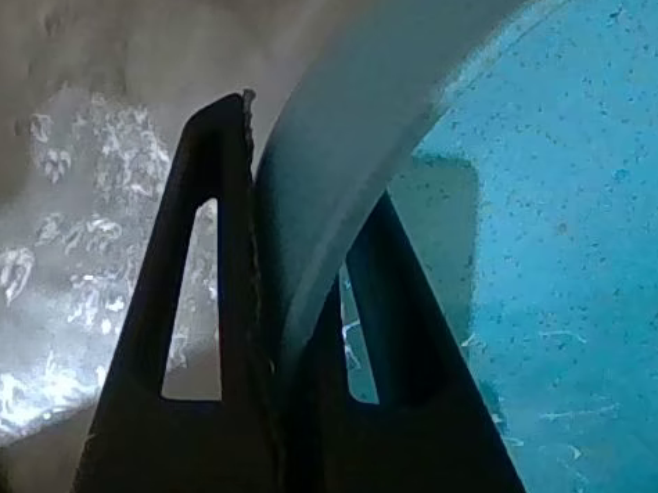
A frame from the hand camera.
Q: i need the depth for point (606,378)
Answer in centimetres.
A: About 17.2 centimetres
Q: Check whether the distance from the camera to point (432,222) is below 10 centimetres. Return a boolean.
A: False
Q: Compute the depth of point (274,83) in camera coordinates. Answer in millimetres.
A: About 489 millimetres
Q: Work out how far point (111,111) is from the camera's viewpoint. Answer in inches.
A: About 17.9 inches
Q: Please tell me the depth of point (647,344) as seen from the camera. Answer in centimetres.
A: About 17.3 centimetres
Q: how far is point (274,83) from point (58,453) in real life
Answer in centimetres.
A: About 22.3 centimetres
